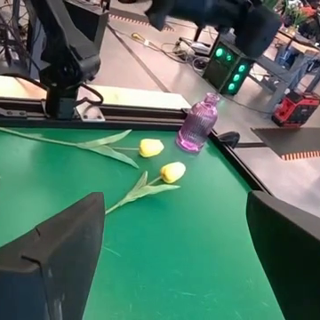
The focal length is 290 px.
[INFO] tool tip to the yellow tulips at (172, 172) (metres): 0.420
